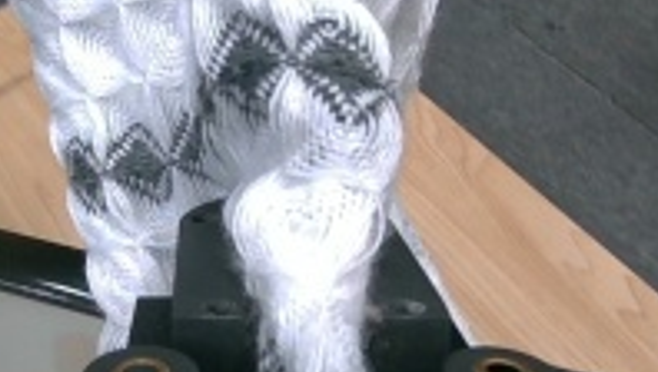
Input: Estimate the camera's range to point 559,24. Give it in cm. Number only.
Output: 144.3
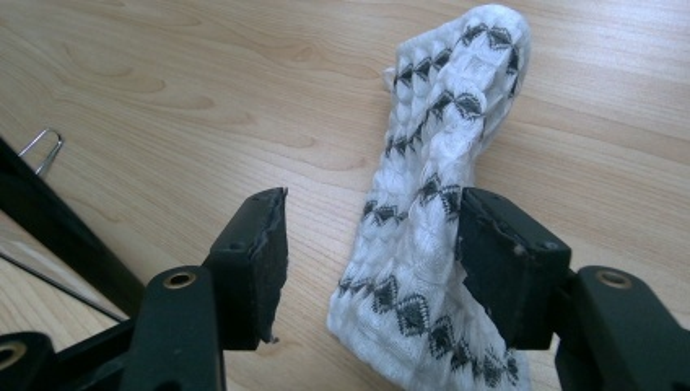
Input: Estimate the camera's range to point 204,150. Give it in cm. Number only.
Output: 22.1
